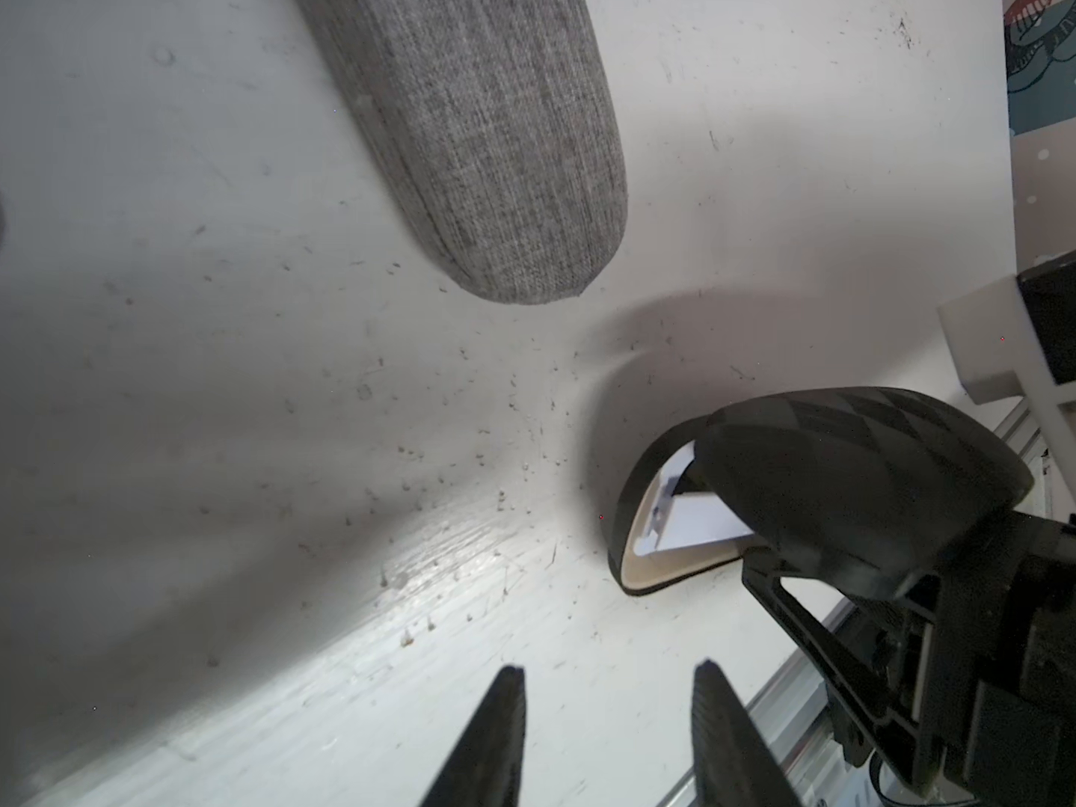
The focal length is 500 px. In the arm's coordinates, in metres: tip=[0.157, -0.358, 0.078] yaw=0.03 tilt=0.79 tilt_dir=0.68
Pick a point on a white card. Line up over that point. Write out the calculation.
White card: at (700, 523)
Spot straight below the gripper: (465, 580)
Error right in the picture ≈ 0.088 m
Error up in the picture ≈ 0.004 m
Picture right, in the arm's axes = (cos(yaw), sin(yaw)) = (cos(0.03), sin(0.03)) = (1.000, 0.030)
Picture up, in the arm's axes = (-sin(yaw), cos(yaw)) = (-0.030, 1.000)
Move = error right · picture right + error up · picture up = 0.088 · (1.000, 0.030) + 0.004 · (-0.030, 1.000) = (0.088, 0.007) m
Target = tip + move = (0.157, -0.358) + (0.088, 0.007) = (0.245, -0.351) m
Distance to move = √(0.088² + 0.007²) = 0.088 m
Lined up before the move (within 0.02 m)? 0.088 ≥ 0.02, so no
